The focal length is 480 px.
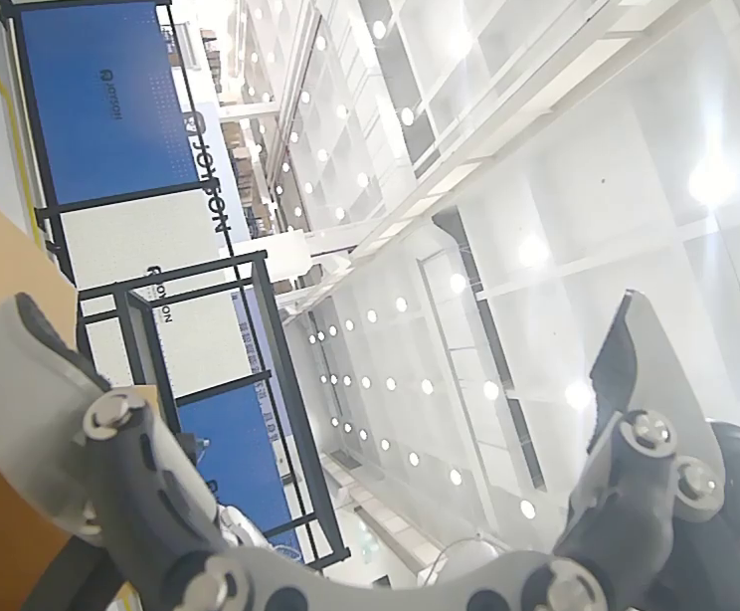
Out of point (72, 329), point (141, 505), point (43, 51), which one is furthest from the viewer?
point (43, 51)

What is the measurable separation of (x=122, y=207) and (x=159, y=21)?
141.6 centimetres

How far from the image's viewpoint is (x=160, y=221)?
10.827 ft

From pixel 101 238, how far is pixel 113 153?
58.2 centimetres

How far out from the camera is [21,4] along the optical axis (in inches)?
122.24

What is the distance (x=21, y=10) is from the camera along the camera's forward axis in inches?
122.29

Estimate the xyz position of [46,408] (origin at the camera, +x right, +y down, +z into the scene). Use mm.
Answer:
(-57, 18, 86)

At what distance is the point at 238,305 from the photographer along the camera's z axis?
3.358 meters

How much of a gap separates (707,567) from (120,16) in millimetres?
4252

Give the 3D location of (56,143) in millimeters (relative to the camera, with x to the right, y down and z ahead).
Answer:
(-2082, -1068, 3112)

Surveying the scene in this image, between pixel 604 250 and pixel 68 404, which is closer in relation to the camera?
pixel 68 404

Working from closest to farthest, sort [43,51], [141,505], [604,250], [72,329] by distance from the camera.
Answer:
[141,505], [72,329], [43,51], [604,250]

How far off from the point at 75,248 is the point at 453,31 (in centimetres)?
401.6

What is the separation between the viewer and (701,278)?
351.2 centimetres

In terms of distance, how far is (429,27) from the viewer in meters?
4.638

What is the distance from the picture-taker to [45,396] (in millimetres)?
87

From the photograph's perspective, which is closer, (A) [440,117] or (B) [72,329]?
(B) [72,329]

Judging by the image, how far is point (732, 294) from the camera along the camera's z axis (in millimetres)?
3340

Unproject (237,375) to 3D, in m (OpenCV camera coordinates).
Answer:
(-0.889, 0.468, 3.264)

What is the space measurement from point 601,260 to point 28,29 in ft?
15.835

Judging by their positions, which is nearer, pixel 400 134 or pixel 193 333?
pixel 193 333

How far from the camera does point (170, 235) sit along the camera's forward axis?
3.310 metres

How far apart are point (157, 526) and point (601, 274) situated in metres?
4.777
